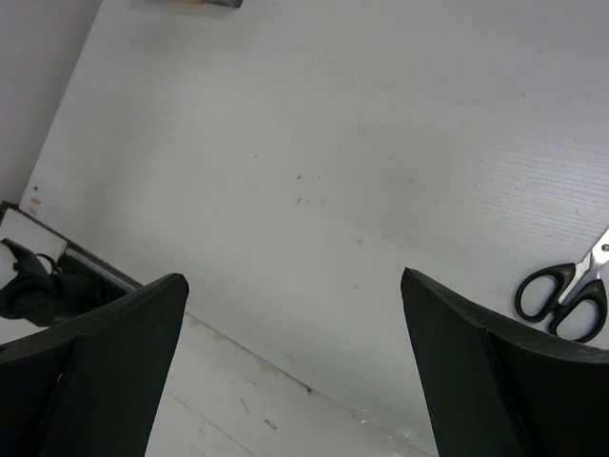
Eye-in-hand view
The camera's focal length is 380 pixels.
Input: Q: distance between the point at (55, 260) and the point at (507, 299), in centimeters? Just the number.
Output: 64.1
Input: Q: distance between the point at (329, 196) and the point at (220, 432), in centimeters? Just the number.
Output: 29.3
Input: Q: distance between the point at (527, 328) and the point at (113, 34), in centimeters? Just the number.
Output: 77.1
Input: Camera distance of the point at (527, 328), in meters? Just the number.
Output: 0.086
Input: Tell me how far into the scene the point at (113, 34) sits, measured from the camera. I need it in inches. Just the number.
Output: 25.4
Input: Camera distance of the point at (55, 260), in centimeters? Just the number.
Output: 59.9
